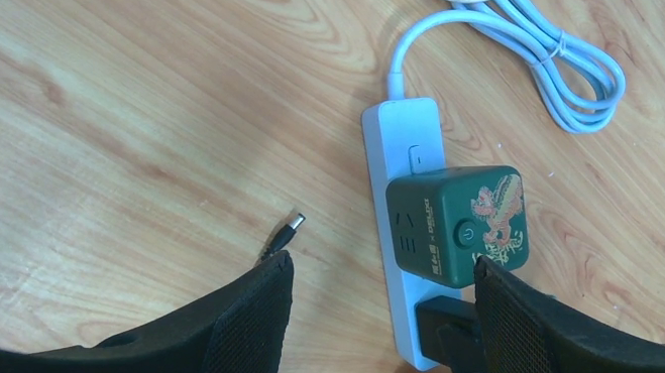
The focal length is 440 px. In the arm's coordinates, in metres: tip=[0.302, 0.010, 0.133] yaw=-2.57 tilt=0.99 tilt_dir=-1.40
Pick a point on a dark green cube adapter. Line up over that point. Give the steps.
Dark green cube adapter: at (456, 215)
Going straight down, the gripper lands at: (280, 240)
Offset right in the image ≈ 0.062 m
Offset up in the image ≈ 0.016 m
Image right, in the arm's axes = (cos(yaw), sin(yaw)) = (cos(-2.57), sin(-2.57)) = (-0.841, -0.541)
Image up, in the arm's axes = (-sin(yaw), cos(yaw)) = (0.541, -0.841)
Move = offset right × image right + offset up × image up = 0.062 × (-0.841, -0.541) + 0.016 × (0.541, -0.841) = (-0.043, -0.047) m
Goal = tip + move = (0.302, 0.010) + (-0.043, -0.047) = (0.259, -0.037) m
Length of the move = √((-0.043)² + (-0.047)²) = 0.064 m
Lined up before moving (within 0.02 m)? 0.064 ≥ 0.02, so no
